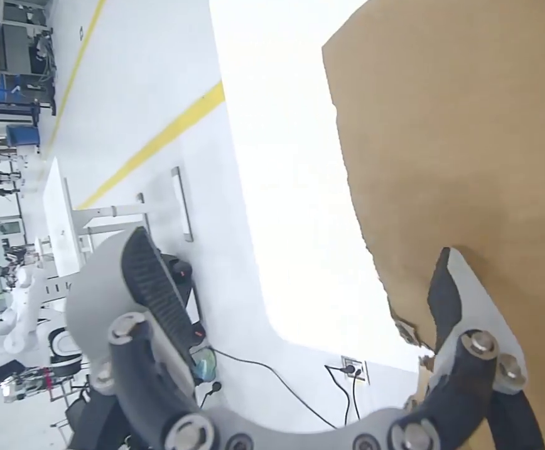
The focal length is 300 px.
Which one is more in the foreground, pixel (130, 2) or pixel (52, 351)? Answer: Pixel (52, 351).
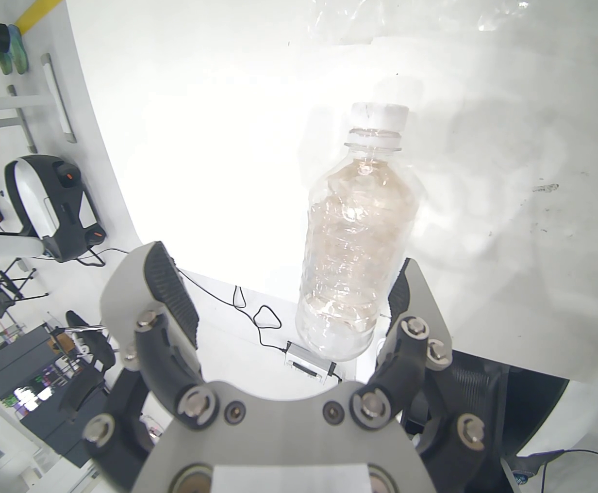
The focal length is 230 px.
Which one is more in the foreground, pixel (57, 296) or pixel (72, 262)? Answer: Pixel (72, 262).
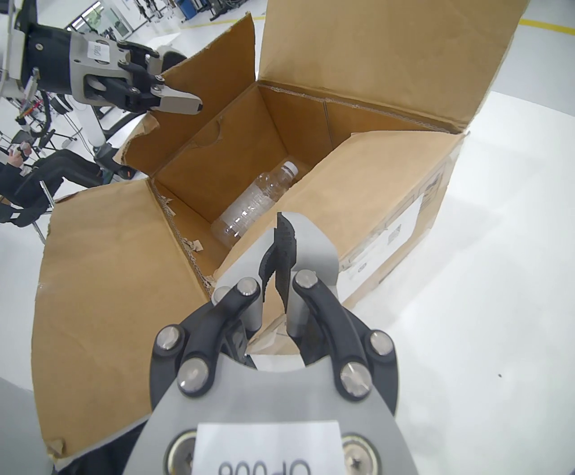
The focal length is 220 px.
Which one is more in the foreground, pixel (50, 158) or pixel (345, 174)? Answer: Pixel (345, 174).
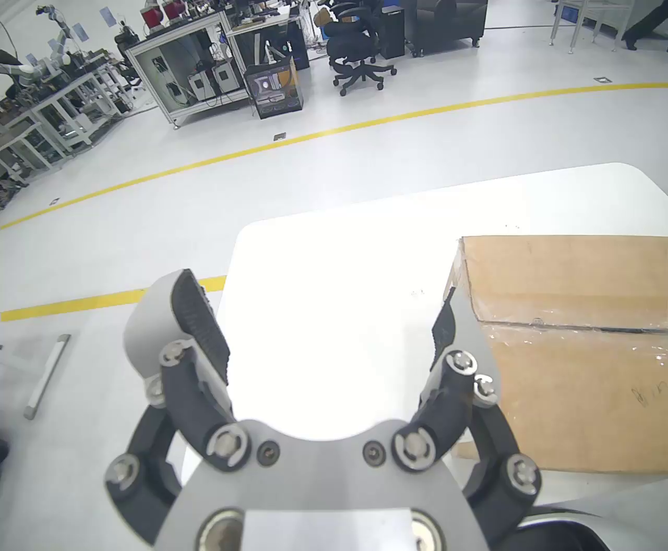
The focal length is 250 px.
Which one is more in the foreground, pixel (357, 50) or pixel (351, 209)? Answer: Pixel (351, 209).
